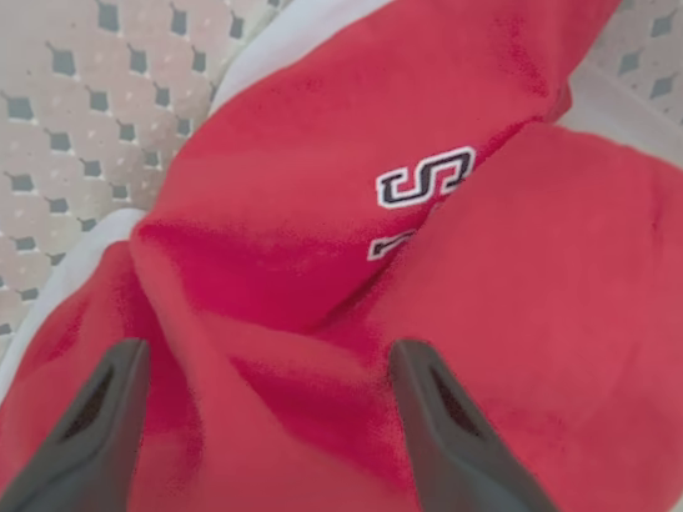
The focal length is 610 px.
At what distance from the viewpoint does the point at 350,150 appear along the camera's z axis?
148 millimetres

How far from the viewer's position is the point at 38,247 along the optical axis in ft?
0.477

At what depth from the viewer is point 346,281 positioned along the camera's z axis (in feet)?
0.501

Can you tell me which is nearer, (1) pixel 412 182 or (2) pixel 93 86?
(2) pixel 93 86

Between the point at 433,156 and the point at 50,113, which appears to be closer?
the point at 50,113

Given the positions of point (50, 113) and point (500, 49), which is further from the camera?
point (500, 49)

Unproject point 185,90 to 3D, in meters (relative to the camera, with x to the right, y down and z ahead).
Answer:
(-0.038, -0.041, 0.148)

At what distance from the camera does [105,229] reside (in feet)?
0.527

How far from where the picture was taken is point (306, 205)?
0.476 ft

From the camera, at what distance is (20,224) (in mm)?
136

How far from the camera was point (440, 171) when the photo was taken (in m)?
0.151

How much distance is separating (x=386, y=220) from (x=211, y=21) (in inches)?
2.42

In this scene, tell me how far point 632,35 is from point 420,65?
6.4cm

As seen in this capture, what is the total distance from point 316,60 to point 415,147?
32 millimetres

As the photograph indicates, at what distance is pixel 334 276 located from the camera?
0.152 m

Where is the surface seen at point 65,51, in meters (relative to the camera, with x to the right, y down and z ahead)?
(-0.053, -0.040, 0.114)

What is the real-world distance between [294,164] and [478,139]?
0.147ft
